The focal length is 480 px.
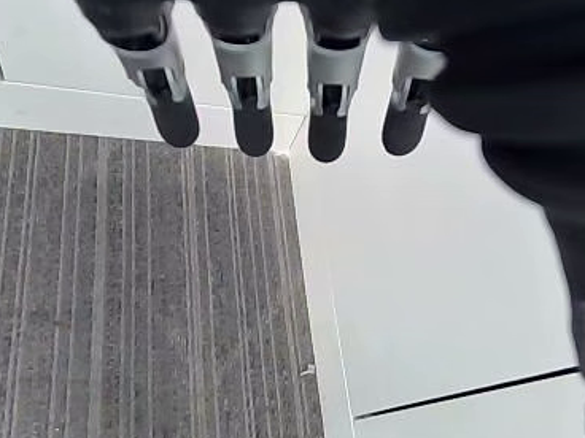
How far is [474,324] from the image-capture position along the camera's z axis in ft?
1.19

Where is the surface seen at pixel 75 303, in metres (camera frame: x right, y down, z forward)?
(-0.256, 0.100, 0.603)

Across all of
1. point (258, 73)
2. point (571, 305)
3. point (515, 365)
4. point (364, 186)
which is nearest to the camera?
point (571, 305)

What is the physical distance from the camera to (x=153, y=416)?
578 millimetres

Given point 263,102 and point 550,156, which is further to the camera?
point 263,102

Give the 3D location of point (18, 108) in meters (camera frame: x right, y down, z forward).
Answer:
(-0.344, -0.141, 0.641)

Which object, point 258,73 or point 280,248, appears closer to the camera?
point 258,73

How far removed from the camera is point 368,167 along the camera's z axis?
539 mm

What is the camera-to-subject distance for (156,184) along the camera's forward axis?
0.70 meters

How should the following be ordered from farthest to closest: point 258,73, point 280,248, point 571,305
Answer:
1. point 280,248
2. point 258,73
3. point 571,305

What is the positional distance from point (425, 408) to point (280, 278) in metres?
0.31

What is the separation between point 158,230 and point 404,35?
640 mm

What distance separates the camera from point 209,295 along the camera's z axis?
2.143 feet

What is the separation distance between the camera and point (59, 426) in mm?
550

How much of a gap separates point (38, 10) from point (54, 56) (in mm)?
70

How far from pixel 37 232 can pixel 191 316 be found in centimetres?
21.4

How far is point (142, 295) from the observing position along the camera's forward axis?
0.63 metres

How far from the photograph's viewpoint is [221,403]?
0.60 m

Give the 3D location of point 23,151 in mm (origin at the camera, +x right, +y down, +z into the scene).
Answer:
(-349, -89, 662)

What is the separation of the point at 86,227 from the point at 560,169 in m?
0.66

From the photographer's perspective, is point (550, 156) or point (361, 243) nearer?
point (550, 156)

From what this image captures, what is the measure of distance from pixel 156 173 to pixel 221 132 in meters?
0.11

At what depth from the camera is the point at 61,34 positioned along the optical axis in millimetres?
525
